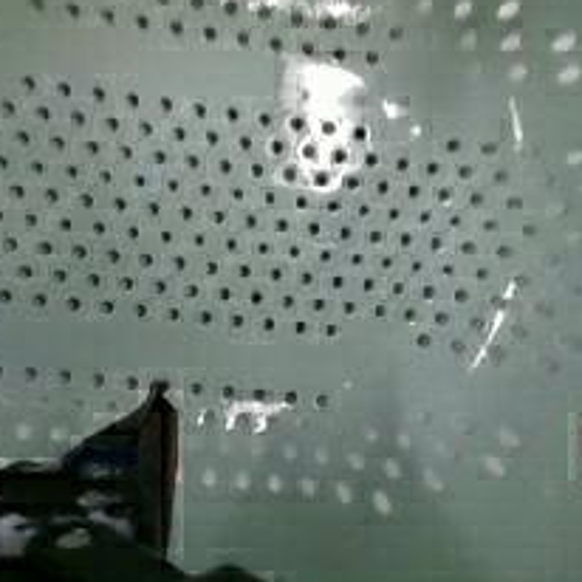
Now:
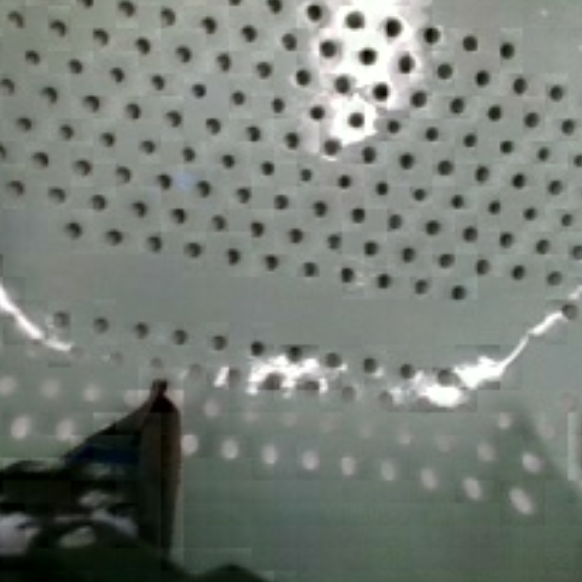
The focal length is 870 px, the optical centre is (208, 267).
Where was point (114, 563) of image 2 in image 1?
on the gripper
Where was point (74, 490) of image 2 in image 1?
on the gripper
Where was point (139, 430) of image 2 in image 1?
on the gripper
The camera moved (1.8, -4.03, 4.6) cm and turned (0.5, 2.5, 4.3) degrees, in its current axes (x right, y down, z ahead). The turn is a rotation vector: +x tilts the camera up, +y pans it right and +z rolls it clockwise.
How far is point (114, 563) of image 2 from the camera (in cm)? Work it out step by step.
In image 1: it moves with the camera, so can't triangulate
Estimated depth ≈ 9.8 cm
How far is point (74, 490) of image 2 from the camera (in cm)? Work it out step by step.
In image 1: it moves with the camera, so can't triangulate
Estimated depth ≈ 11.7 cm
